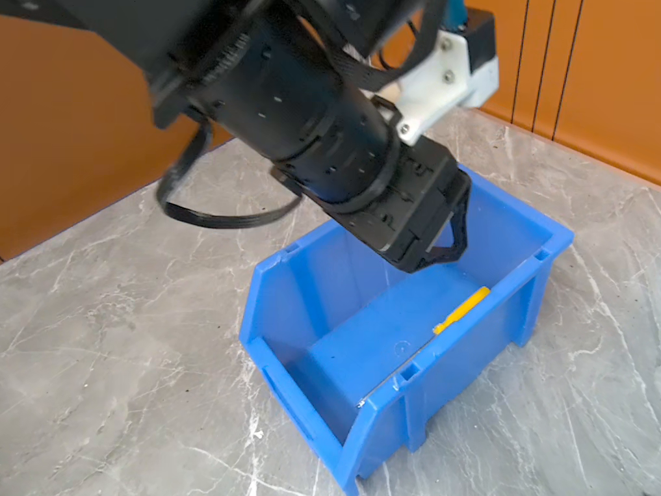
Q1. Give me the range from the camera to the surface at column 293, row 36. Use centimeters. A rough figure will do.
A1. 19cm

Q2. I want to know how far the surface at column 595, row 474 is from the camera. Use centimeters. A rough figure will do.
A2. 30cm

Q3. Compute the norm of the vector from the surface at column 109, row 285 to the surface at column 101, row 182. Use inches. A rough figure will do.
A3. 9in

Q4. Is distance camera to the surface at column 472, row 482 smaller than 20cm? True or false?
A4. False

